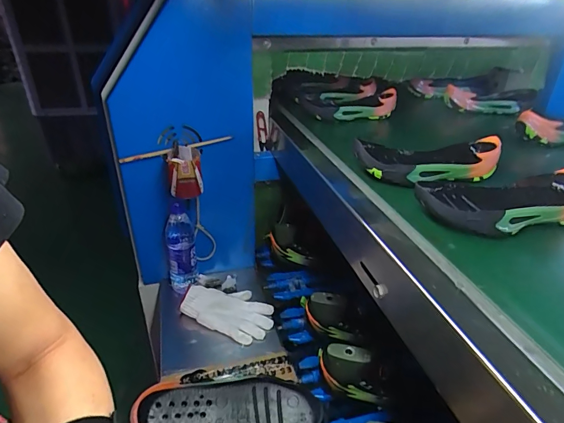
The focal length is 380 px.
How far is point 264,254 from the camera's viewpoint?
1.079m

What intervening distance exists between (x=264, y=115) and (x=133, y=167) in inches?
11.90

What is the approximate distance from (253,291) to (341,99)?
501mm

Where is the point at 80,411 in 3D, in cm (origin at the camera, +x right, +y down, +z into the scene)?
(-16.6, 16.5, 31.6)

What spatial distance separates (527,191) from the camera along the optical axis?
507 mm

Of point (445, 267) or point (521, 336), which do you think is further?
point (445, 267)

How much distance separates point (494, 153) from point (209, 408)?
584 mm

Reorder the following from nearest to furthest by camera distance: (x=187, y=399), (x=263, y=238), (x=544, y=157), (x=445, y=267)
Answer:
(x=445, y=267), (x=187, y=399), (x=544, y=157), (x=263, y=238)

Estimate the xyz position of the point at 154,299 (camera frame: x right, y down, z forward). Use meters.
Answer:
(-0.315, 0.217, 0.942)

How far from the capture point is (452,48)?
2.787 ft

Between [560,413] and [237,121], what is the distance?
31.40 inches

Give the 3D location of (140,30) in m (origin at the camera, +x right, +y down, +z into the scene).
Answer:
(-0.265, -0.339, 0.715)

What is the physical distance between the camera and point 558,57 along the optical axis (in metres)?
0.918

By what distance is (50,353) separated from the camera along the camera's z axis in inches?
13.42

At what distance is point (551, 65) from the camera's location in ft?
3.126

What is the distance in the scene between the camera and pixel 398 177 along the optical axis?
558 mm

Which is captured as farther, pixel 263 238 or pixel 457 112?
pixel 263 238

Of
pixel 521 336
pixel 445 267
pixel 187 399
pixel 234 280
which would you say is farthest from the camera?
pixel 234 280

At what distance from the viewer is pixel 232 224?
101.9 cm

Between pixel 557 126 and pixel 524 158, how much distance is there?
0.075m

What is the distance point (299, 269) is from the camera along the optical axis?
3.329 ft

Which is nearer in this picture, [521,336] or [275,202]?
[521,336]

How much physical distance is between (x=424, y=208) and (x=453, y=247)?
0.212ft
